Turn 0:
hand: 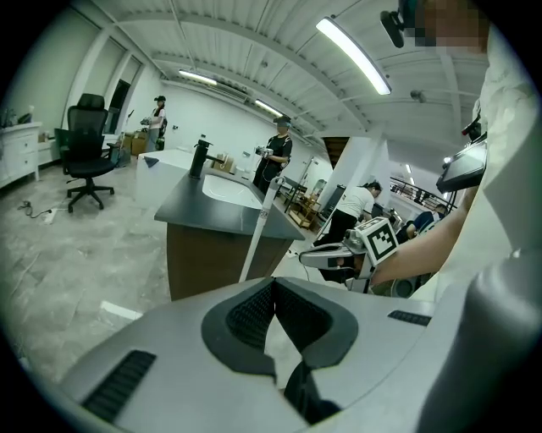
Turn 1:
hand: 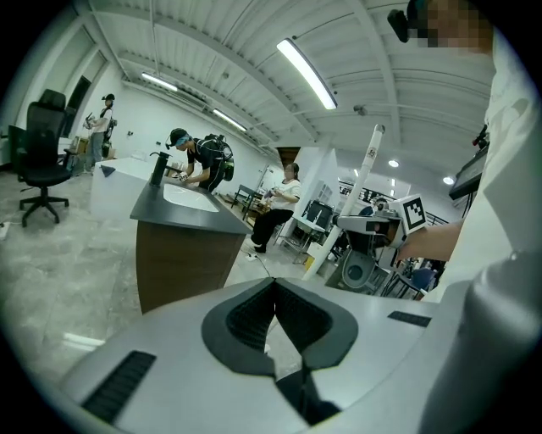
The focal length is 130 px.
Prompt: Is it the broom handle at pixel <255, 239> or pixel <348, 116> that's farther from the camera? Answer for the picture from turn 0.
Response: pixel <348, 116>

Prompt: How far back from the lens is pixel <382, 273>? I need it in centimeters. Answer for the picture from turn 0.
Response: 19.7

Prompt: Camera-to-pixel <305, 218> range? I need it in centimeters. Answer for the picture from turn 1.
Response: 284.1

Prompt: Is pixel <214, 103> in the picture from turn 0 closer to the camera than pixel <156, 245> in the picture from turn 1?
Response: no

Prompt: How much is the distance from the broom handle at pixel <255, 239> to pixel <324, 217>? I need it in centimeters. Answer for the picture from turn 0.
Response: 299.0

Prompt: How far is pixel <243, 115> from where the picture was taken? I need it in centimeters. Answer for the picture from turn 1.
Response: 311.4

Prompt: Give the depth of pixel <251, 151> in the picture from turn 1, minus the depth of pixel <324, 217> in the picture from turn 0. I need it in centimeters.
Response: 165.5

